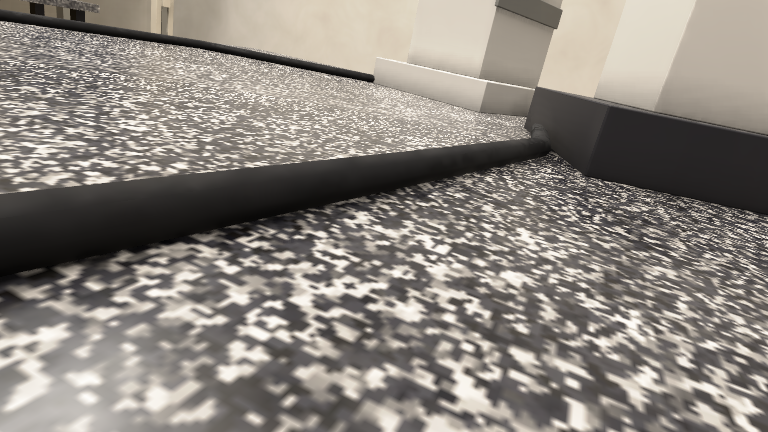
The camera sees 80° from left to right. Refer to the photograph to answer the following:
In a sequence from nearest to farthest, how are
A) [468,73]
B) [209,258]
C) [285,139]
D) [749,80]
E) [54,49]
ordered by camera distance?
[209,258]
[285,139]
[749,80]
[54,49]
[468,73]

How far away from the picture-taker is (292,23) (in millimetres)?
4243

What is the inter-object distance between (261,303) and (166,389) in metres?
0.04

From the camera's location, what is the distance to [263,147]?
31.3 centimetres

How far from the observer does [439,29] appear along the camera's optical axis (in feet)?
3.26

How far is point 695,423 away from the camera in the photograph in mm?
123

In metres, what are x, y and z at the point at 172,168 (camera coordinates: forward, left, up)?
(0.236, 0.109, 0.025)

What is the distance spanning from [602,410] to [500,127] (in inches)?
25.07

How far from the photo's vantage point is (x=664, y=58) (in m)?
0.49

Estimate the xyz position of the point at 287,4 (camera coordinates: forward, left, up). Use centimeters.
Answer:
(421.9, 89.2, 195.5)

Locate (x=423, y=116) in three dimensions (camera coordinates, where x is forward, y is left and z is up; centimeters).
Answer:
(65.7, -5.7, 14.3)

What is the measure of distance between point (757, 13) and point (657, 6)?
0.350 ft

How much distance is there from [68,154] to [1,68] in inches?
10.38

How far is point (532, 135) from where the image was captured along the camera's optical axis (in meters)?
0.58

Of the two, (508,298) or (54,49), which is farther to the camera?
(54,49)

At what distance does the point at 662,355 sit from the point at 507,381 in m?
0.07

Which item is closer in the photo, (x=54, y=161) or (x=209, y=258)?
(x=209, y=258)

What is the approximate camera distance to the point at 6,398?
0.09 meters

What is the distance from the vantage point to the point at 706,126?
41.9cm

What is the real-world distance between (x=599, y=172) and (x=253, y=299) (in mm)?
400

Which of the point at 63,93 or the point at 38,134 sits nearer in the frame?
the point at 38,134

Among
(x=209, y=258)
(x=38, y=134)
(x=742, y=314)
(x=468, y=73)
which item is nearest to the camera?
(x=209, y=258)

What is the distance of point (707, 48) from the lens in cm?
46.4
